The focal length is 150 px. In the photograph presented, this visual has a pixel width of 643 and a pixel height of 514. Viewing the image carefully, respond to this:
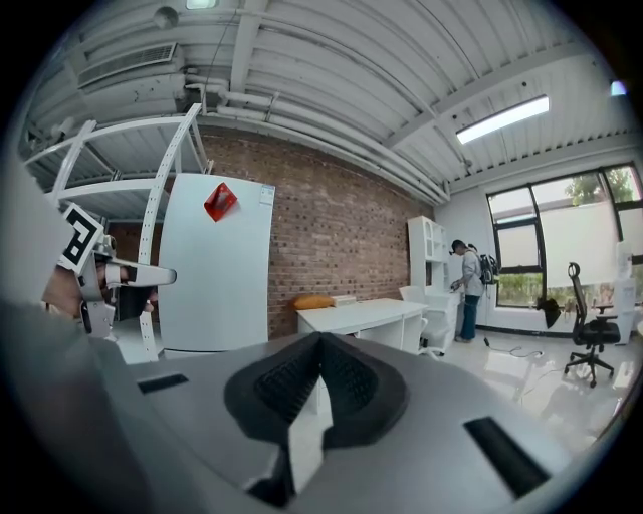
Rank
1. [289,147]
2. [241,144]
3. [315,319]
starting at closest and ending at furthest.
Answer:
[315,319] < [241,144] < [289,147]

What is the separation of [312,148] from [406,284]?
2.304 meters

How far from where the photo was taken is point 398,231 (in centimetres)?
213.6

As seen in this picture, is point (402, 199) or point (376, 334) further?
point (402, 199)

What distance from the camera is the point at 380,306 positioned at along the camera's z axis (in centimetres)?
139.8

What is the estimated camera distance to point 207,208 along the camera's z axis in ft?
1.854

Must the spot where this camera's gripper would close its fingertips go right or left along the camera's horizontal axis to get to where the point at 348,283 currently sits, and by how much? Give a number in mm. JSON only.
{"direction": "right", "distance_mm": 268}

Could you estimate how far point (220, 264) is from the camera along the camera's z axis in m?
0.599

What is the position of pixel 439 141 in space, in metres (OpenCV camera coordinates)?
(1.661, -1.696, 1.528)

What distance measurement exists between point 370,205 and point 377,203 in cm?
15.5

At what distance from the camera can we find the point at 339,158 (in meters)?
1.732

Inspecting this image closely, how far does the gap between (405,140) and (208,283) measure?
2.387 m

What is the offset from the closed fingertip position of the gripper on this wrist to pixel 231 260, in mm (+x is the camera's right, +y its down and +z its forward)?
(-416, -42, 517)

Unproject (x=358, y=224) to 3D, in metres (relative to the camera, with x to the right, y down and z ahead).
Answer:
(0.405, -0.407, 1.766)

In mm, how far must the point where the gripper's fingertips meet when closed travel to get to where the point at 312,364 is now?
27

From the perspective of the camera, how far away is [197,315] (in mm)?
542

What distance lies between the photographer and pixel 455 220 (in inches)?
96.38

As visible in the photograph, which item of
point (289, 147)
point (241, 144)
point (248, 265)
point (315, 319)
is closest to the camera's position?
point (248, 265)

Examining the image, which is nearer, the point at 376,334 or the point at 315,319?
the point at 315,319

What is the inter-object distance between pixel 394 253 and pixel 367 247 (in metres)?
0.535

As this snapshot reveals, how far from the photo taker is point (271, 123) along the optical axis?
114.8cm

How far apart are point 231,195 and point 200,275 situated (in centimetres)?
39.6

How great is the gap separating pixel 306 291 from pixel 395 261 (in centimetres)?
136.9

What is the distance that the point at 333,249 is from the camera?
1.582m

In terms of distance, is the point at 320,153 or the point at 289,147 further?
the point at 320,153

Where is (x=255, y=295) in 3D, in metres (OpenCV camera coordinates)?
(-0.326, 0.178, 0.667)

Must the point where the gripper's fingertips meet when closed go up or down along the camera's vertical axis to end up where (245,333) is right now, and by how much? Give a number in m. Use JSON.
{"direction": "down", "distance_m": 0.311}
